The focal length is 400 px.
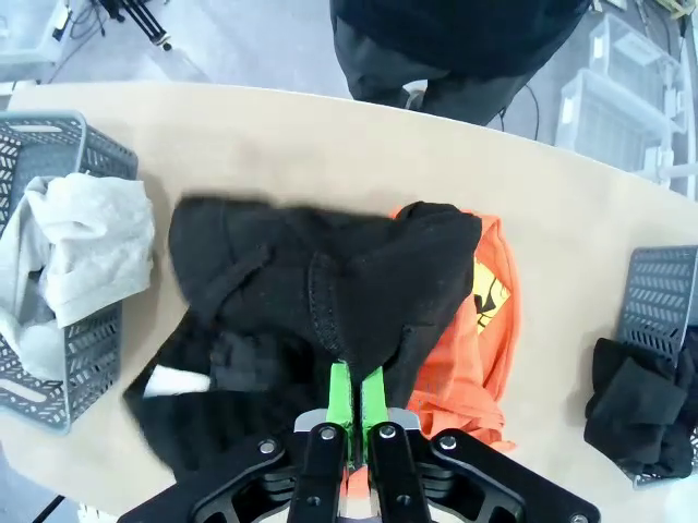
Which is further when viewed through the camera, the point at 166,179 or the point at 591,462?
the point at 591,462

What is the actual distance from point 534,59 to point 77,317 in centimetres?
60.5

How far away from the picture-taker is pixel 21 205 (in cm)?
31.8

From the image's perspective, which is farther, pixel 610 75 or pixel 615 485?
pixel 610 75

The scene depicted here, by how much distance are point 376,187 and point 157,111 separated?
0.861 ft

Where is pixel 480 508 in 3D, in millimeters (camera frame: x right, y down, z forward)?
(34, 63, 84)

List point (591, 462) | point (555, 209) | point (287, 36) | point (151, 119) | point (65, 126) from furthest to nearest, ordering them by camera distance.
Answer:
point (287, 36) → point (591, 462) → point (555, 209) → point (151, 119) → point (65, 126)

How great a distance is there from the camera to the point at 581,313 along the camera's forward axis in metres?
0.428

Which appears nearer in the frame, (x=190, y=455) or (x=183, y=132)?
(x=190, y=455)

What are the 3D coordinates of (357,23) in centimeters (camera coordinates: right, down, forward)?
(1.3, -32.7, 46.8)

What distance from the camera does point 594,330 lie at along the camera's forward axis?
43.1cm

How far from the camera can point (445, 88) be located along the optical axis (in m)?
0.626

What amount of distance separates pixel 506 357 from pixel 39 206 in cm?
46.4

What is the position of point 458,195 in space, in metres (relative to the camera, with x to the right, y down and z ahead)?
(0.119, -0.073, 0.410)

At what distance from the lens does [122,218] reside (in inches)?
11.50

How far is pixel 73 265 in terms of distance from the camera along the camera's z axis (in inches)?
10.75

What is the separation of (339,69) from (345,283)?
49.63 inches

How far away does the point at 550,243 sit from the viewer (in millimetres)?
419

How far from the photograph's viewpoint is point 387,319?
158 millimetres

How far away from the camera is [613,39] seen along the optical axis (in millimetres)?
1246

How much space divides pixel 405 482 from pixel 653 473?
500 millimetres

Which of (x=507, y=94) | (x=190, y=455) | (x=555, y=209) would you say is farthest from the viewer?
(x=507, y=94)

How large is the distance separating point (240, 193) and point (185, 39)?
1187 millimetres
